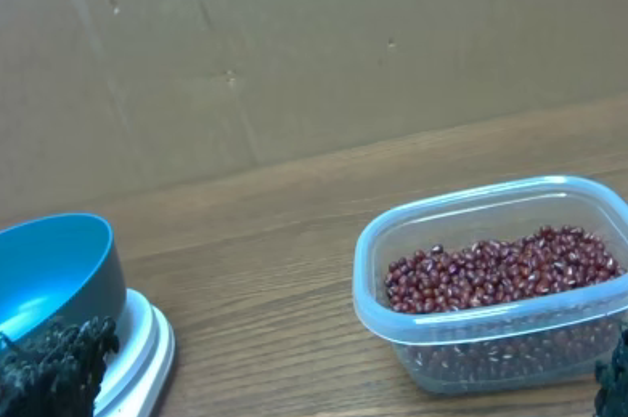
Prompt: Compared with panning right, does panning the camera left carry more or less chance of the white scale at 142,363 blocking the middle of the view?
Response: More.

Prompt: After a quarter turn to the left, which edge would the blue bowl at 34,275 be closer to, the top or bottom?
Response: Bottom.

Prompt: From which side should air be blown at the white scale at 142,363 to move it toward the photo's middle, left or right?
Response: Left.

